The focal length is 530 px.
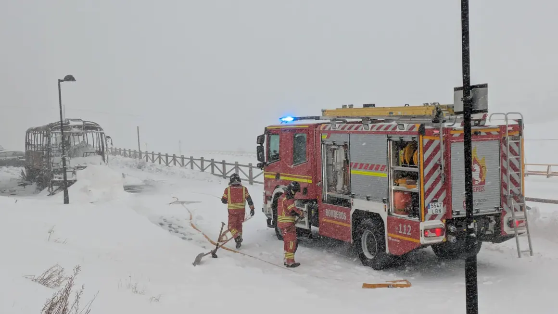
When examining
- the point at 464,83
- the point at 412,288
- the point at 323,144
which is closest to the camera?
the point at 464,83

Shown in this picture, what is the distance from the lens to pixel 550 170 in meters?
23.8

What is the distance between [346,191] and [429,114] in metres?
2.49

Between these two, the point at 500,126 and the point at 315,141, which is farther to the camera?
the point at 315,141

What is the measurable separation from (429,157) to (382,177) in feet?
3.28

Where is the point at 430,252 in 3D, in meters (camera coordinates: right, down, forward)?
(2.99, 1.87, 10.33)

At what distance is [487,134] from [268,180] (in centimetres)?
538

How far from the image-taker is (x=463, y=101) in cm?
538

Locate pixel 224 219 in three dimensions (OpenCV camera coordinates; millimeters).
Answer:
(-1477, 1720, 14336)

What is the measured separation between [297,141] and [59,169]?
14.8m

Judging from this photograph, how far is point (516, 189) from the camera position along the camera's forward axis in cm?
849

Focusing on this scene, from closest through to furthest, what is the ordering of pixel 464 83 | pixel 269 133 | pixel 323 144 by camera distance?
pixel 464 83
pixel 323 144
pixel 269 133

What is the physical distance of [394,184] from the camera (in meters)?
8.41

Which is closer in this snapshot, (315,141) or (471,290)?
(471,290)

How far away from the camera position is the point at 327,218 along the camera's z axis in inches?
399

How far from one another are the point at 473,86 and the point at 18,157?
39745 millimetres

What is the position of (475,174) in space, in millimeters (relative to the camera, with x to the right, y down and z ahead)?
(3067, 278, 8195)

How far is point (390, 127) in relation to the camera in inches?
327

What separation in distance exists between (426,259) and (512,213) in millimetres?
1977

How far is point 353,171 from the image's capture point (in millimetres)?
9336

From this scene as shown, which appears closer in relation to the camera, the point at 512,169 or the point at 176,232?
the point at 512,169

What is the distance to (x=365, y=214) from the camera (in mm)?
9133

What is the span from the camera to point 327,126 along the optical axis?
10.1m
